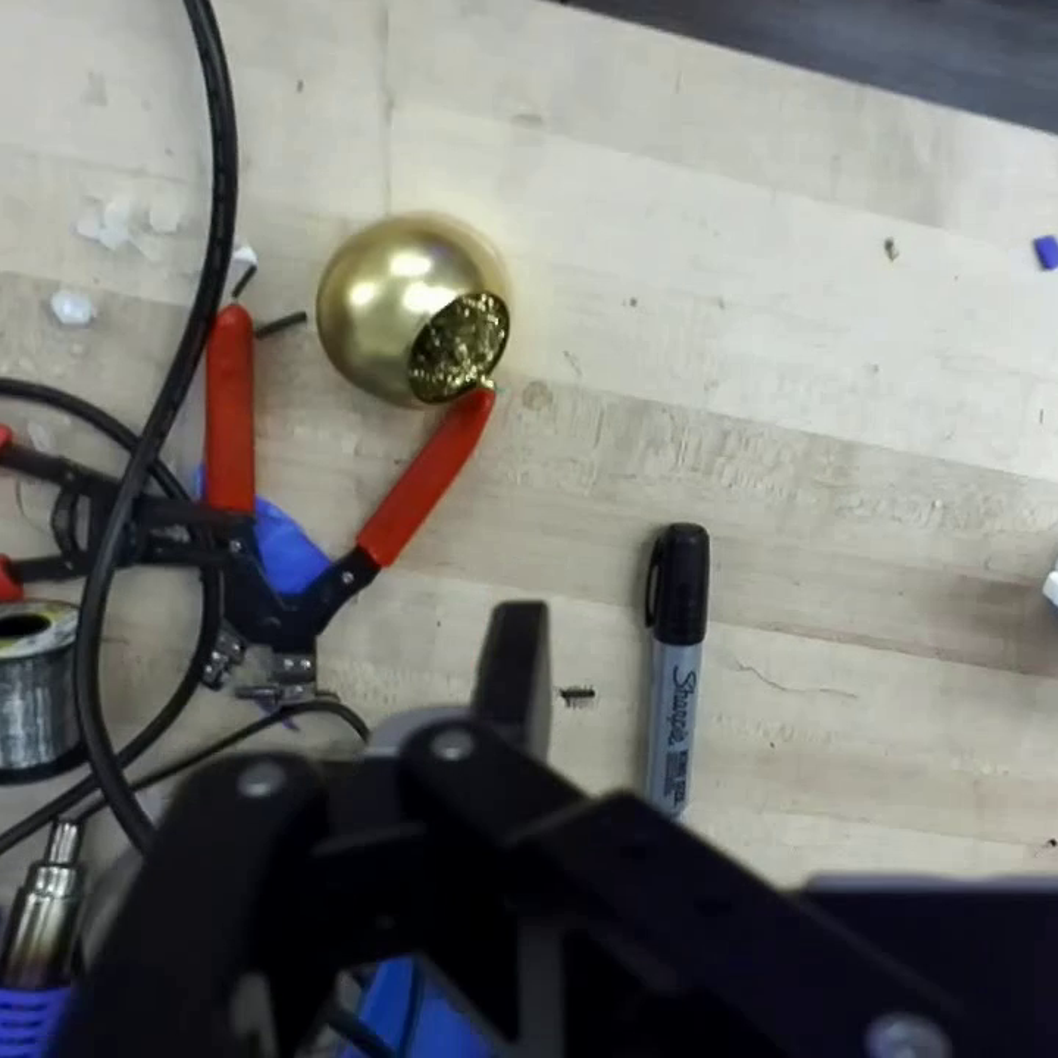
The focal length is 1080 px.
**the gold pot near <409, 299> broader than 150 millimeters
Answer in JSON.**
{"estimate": false}

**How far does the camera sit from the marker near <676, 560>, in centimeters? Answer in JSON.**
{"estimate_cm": 44.7}

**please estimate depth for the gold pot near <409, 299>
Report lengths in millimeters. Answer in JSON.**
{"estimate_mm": 352}

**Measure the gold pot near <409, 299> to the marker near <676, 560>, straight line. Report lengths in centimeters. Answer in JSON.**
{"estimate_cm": 15.8}

